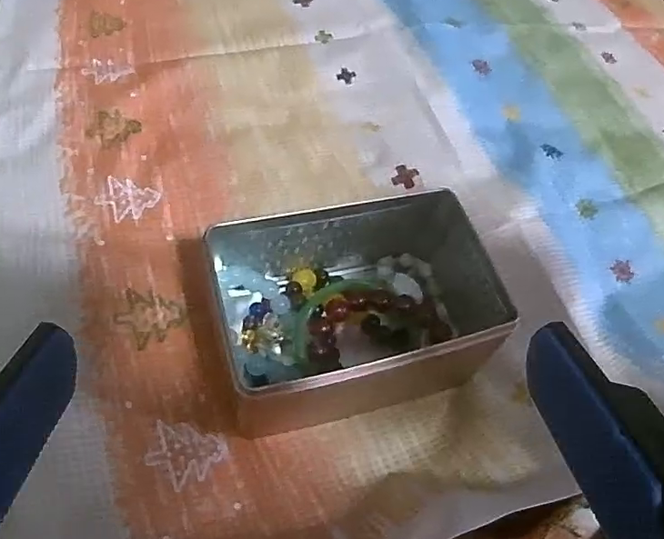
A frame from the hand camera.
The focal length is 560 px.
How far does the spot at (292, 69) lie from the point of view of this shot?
About 43.2 centimetres from the camera.
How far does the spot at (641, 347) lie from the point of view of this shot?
About 32.3 centimetres from the camera.
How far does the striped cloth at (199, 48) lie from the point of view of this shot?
About 42.6 centimetres from the camera.
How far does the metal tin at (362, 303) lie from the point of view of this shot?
About 31.9 centimetres from the camera.
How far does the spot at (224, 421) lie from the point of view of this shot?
About 27.9 centimetres from the camera.
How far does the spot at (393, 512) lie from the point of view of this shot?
About 24.9 centimetres from the camera.
